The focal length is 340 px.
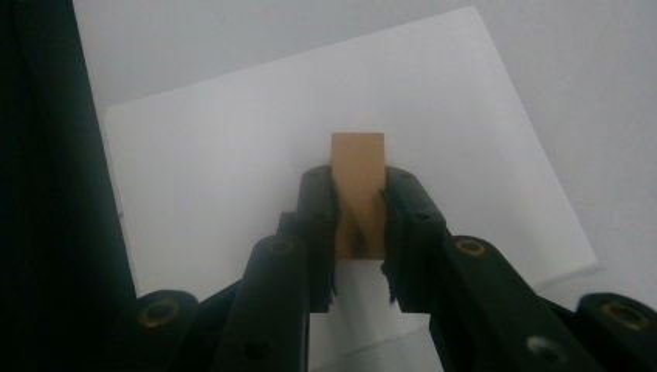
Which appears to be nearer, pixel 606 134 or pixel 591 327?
pixel 591 327

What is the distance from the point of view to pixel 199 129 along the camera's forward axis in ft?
0.393

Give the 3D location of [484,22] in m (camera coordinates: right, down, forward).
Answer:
(0.060, -0.063, 0.129)

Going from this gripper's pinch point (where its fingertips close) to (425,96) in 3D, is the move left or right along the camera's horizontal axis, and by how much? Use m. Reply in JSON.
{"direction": "right", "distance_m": 0.027}

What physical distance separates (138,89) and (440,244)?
0.117 meters

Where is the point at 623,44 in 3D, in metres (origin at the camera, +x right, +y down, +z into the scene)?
(0.113, -0.054, 0.127)

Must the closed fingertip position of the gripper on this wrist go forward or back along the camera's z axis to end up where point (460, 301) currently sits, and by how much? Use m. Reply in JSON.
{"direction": "back", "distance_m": 0.052}

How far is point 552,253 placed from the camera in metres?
0.111

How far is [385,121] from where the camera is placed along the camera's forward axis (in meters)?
0.120

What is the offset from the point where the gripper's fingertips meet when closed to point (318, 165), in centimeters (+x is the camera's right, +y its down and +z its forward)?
(-1.2, -1.4, 0.5)

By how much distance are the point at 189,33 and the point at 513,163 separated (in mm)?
128

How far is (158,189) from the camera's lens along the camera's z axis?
115mm

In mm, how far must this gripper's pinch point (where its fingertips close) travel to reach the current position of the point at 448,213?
32

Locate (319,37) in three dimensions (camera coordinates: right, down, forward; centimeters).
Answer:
(-0.3, -5.6, 12.8)

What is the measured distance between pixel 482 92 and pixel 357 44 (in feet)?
0.163

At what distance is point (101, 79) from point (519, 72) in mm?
155

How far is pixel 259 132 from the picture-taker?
120 mm

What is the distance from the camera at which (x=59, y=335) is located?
11.4 centimetres

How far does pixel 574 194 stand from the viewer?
0.115 metres

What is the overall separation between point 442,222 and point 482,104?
7.0cm

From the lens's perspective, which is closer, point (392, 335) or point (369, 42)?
point (392, 335)

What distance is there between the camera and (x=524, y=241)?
112mm

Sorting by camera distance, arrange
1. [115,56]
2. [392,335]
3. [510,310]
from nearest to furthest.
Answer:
[510,310], [392,335], [115,56]

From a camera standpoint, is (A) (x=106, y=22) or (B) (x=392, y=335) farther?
(A) (x=106, y=22)

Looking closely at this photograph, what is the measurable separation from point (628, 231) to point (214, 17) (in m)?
0.166

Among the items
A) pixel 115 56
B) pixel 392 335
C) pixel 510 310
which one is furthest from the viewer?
pixel 115 56

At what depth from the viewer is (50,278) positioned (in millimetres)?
117
